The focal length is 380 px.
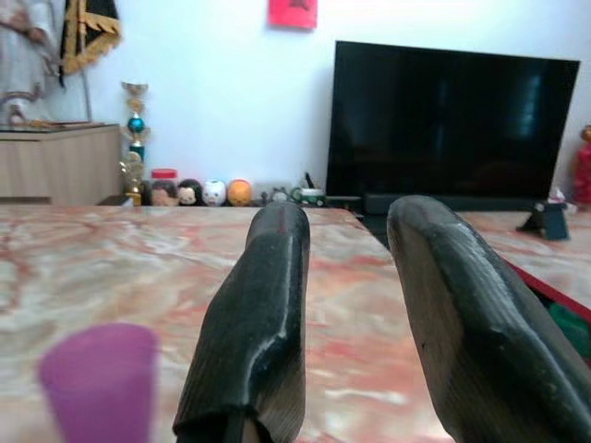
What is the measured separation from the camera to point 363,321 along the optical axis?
46.4cm

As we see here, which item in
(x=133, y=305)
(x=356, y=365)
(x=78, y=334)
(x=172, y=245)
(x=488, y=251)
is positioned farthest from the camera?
(x=172, y=245)

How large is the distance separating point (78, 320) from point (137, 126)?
1.248 m

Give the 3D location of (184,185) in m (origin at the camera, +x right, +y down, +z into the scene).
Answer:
(-0.464, -0.139, 1.556)

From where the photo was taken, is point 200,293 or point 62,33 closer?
point 200,293

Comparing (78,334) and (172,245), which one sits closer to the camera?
(78,334)

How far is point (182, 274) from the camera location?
1.890 ft

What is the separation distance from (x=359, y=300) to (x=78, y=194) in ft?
3.328

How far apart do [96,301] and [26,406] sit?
18.2 centimetres

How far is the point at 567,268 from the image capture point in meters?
0.657

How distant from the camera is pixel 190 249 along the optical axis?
0.679 meters

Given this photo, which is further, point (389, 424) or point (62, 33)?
point (62, 33)

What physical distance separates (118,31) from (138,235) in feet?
3.546

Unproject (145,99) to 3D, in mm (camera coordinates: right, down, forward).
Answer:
(-613, -493, 1520)

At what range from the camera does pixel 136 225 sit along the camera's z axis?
812 millimetres

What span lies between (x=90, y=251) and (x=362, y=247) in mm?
495

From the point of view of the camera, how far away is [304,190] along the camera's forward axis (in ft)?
5.424

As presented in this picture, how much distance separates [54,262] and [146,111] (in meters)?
1.093

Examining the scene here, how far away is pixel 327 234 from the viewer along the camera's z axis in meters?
0.798

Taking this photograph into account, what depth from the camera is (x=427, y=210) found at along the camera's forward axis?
0.085 metres

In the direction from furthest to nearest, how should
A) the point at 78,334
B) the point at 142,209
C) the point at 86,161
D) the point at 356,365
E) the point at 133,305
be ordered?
the point at 86,161 → the point at 142,209 → the point at 133,305 → the point at 356,365 → the point at 78,334

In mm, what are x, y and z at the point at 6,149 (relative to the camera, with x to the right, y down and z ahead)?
(-737, -178, 949)

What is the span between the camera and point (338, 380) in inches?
14.15
